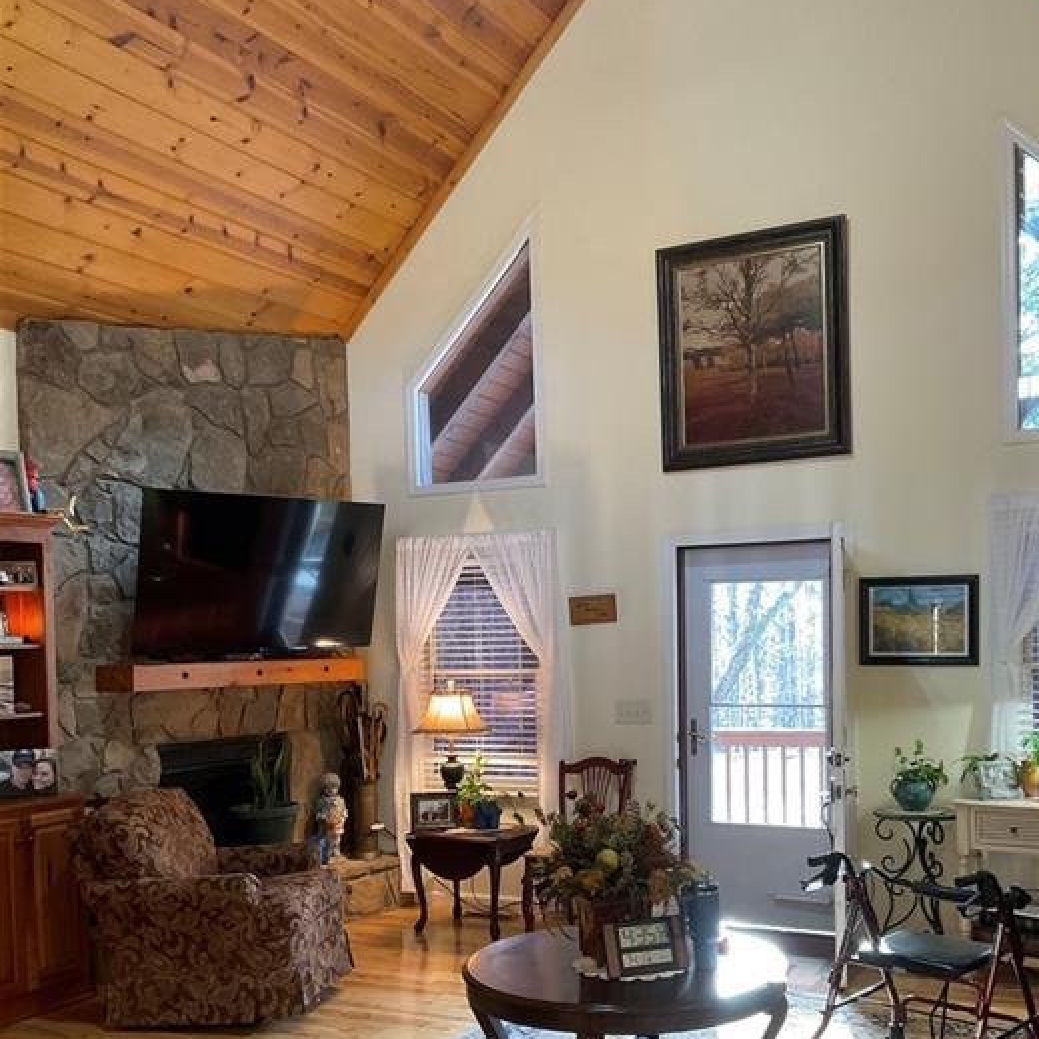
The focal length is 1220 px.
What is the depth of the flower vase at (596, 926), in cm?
393.6
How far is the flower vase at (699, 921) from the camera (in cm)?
405.9
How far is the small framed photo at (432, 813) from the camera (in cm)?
684.4
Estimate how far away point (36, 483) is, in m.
5.629
